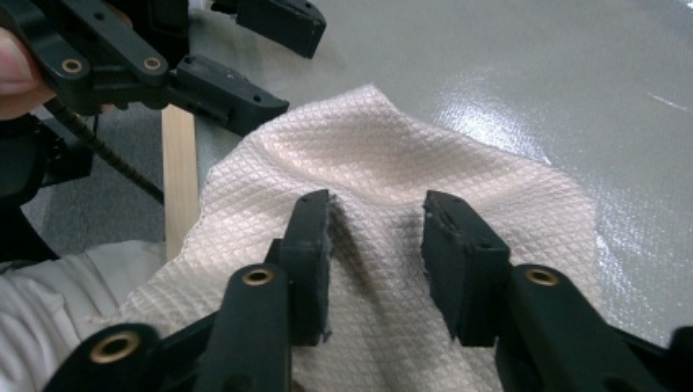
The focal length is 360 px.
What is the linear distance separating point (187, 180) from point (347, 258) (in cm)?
32.3

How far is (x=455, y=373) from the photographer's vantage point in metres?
0.091

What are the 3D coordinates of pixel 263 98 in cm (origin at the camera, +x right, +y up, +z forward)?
(-3.3, 3.8, 14.1)

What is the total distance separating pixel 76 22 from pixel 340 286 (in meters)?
0.130

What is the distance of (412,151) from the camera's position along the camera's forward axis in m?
0.116

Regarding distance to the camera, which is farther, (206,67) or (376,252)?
(206,67)

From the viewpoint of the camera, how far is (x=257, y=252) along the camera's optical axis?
9.8 centimetres

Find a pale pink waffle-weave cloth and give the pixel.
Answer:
[393, 155]

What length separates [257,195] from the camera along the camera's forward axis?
0.100 meters

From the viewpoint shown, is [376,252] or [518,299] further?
[376,252]

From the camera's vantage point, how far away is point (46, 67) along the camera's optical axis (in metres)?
0.111

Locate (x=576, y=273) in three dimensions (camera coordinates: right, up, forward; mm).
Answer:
(65, -22, 99)

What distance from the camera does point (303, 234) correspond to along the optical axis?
72 mm

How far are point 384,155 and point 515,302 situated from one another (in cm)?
6.6

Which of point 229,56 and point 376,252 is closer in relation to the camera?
point 376,252

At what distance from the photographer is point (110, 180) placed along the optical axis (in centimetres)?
118.6

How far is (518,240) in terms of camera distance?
0.333 feet

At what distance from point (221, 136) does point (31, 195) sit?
343 mm
